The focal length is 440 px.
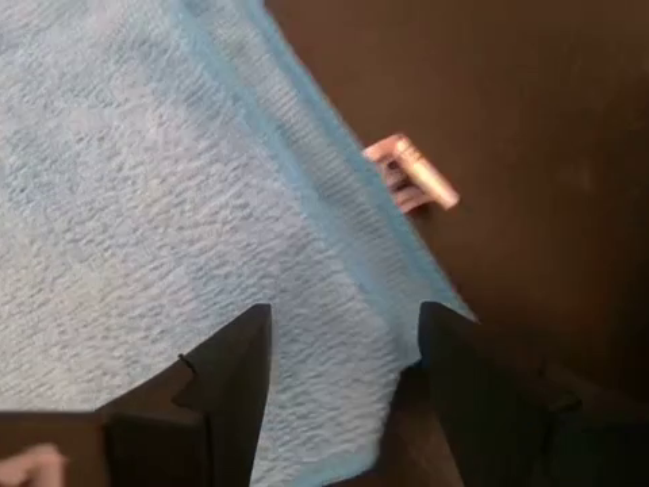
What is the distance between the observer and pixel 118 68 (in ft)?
0.428

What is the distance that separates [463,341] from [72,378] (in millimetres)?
112

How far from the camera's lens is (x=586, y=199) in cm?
12.7

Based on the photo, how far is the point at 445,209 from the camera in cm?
12.7

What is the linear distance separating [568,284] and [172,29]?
0.138 meters

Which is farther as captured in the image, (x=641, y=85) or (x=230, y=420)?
(x=641, y=85)

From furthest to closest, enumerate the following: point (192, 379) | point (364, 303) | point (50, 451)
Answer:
point (364, 303), point (192, 379), point (50, 451)

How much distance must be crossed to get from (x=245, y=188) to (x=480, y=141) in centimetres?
6.9

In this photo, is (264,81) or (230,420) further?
(264,81)

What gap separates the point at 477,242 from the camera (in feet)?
0.414

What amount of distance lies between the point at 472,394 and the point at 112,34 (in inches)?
5.49

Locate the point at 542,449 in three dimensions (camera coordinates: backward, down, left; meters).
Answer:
(-0.062, 0.029, -0.030)

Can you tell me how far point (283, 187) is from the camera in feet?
0.417

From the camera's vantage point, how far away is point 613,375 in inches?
4.88

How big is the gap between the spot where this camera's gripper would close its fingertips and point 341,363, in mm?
20

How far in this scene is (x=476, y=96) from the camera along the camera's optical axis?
128 mm

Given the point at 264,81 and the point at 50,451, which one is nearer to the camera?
the point at 50,451

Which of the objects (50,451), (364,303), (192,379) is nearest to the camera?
(50,451)

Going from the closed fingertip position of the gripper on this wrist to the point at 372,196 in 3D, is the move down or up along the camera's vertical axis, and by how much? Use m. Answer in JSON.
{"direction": "up", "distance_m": 0.033}

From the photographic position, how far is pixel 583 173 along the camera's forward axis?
0.127 meters

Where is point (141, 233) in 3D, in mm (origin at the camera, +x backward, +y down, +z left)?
(-128, -3, 55)

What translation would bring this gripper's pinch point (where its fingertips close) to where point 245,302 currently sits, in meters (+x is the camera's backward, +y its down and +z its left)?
(-0.016, -0.002, 0.028)

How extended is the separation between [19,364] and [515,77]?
0.170m

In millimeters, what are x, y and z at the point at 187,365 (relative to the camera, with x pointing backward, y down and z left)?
(-69, 20, 22)

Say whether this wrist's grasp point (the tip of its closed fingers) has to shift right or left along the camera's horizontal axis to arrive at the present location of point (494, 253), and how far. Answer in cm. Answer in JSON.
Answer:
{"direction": "right", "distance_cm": 4.3}

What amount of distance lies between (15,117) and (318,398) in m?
0.126

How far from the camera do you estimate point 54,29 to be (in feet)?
0.431
